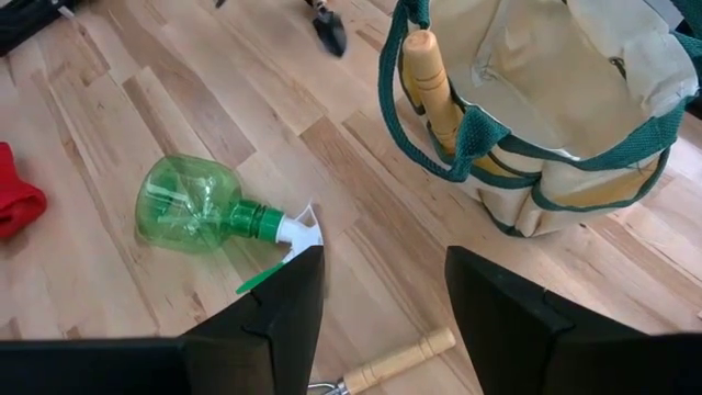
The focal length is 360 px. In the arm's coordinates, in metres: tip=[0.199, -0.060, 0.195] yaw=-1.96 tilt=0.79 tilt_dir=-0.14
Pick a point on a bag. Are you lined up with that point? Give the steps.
Bag: pixel (574, 78)
Where the gripper would land if lowered vertically: (432, 316)
Gap right in the image ~ 0.128 m
Gap up in the image ~ 0.173 m
Image right, in the arm's axes = (cos(yaw), sin(yaw)) = (cos(-1.96), sin(-1.96)) = (-0.379, -0.925)
Image up, in the arm's axes = (-sin(yaw), cos(yaw)) = (0.925, -0.379)
Move = gap right * image right + gap up * image up = 0.128 * (-0.379, -0.925) + 0.173 * (0.925, -0.379) = (0.112, -0.184) m
New position = tip + move = (0.199, -0.060) + (0.112, -0.184) = (0.311, -0.244) m
Distance to move = sqrt(0.112**2 + (-0.184)**2) = 0.215 m
Lined up (within 0.02 m)? 0.215 >= 0.02, so no
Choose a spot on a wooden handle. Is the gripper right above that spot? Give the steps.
Wooden handle: pixel (420, 47)
Where the gripper would land if lowered vertically: (432, 316)
Gap right in the image ~ 0.013 m (measured parallel to the ground, though from here the point appears left of the landing spot)
Gap up in the image ~ 0.110 m
Image right, in the arm's axes = (cos(yaw), sin(yaw)) = (cos(-1.96), sin(-1.96)) = (-0.379, -0.925)
Image up, in the arm's axes = (-sin(yaw), cos(yaw)) = (0.925, -0.379)
Move = gap right * image right + gap up * image up = 0.013 * (-0.379, -0.925) + 0.110 * (0.925, -0.379) = (0.097, -0.054) m
New position = tip + move = (0.199, -0.060) + (0.097, -0.054) = (0.296, -0.114) m
Distance to move = sqrt(0.097**2 + (-0.054)**2) = 0.111 m
Lined up (within 0.02 m)? 0.111 >= 0.02, so no
